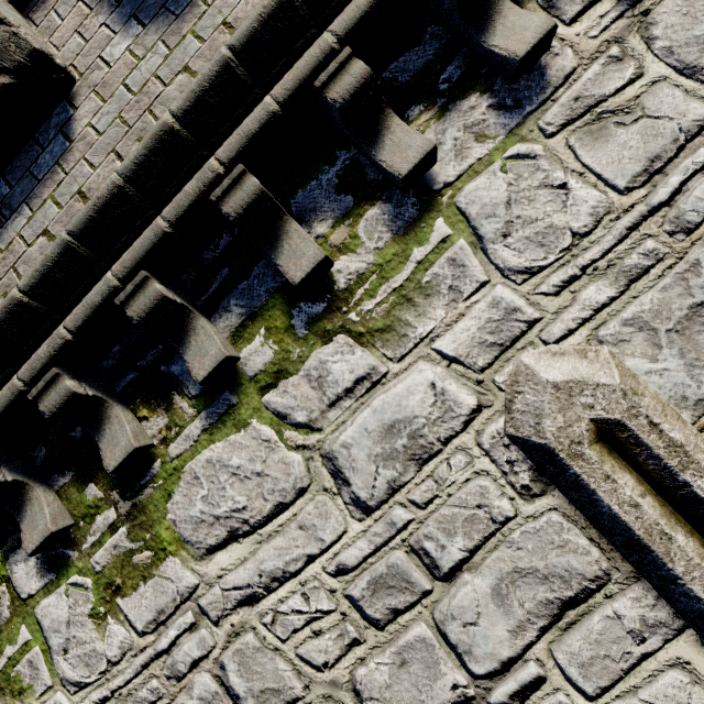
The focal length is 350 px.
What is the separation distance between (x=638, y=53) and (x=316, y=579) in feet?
13.4

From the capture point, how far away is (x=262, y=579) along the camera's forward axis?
2574mm

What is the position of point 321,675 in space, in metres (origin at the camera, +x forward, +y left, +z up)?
(2.46, 0.21, -2.26)

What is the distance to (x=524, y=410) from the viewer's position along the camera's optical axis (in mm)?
2219

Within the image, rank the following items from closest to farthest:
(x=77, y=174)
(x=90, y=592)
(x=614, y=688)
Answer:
(x=614, y=688)
(x=77, y=174)
(x=90, y=592)

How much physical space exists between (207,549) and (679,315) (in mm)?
3570

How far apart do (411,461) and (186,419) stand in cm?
175

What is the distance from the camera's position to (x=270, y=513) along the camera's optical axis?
8.48 feet

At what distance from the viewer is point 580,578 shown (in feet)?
7.15

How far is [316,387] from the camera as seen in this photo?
256cm

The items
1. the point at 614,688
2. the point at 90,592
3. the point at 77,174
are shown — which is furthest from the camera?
the point at 90,592

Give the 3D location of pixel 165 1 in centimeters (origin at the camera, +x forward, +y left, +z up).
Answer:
(238, 126, 237)

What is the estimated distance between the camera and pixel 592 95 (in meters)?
2.28

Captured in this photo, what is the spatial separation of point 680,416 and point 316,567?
8.28ft

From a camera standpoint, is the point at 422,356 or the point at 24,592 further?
the point at 24,592

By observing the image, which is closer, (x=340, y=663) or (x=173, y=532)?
(x=340, y=663)

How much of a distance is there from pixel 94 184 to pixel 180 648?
3.46 metres

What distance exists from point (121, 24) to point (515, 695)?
5.17 m

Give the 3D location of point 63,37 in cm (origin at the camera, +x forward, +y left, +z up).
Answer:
(254, 208, 227)

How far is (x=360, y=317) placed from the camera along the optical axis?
8.25ft

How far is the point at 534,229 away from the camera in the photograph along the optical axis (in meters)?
2.32

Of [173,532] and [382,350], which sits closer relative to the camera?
[382,350]

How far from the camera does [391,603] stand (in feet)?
7.84
